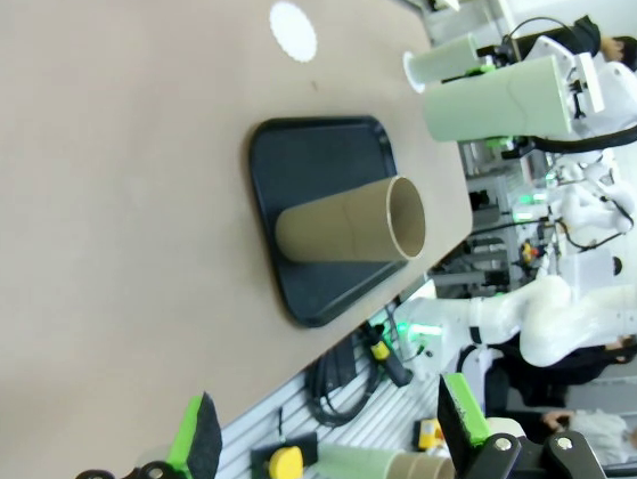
**Estimate the true distance between the point at 45,72 and the point at 297,214.**
11.9 inches or so.

**What depth would a depth sensor at the camera report for the point at 424,15?**
Close to 140.0 inches.

**what depth is the point at 1,305 at**
That's 9.7 inches.

**depth from camera for the point at 43,415**
Maybe 10.2 inches.

